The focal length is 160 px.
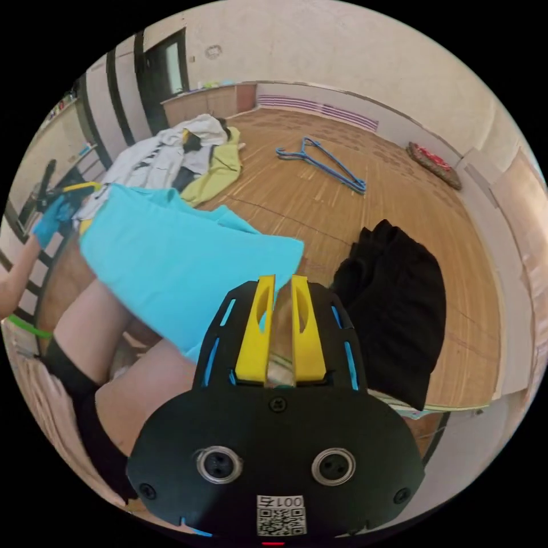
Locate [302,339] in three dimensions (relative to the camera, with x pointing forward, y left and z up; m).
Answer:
(0.072, -0.013, -0.029)

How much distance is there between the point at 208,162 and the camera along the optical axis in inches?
15.41

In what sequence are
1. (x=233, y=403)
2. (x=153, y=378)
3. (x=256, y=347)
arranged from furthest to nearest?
1. (x=153, y=378)
2. (x=256, y=347)
3. (x=233, y=403)

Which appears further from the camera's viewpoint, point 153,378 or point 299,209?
point 299,209

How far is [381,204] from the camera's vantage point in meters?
0.42

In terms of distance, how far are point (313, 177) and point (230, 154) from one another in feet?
0.89

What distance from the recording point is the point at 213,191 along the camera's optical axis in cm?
37.3

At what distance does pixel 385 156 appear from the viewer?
0.69m

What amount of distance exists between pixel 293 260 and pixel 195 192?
31.6 centimetres

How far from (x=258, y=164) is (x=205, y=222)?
0.32 m

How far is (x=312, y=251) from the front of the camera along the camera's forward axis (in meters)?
0.31

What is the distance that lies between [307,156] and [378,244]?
439 mm

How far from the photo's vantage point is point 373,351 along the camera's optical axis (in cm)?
17.7

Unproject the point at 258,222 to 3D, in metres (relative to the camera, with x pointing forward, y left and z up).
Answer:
(0.336, 0.037, 0.122)

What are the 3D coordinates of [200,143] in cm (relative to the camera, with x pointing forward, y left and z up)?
(38.3, 24.9, 44.5)

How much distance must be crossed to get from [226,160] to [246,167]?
7.1 centimetres

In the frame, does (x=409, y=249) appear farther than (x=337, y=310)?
Yes

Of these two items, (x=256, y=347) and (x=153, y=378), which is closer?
(x=256, y=347)

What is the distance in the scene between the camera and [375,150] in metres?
0.70

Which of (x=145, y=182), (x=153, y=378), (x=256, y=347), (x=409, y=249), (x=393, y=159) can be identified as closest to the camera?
(x=256, y=347)

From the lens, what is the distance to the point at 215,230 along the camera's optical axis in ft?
0.97

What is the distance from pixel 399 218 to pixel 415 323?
38.4 centimetres

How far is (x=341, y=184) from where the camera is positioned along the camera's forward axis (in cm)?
43.8
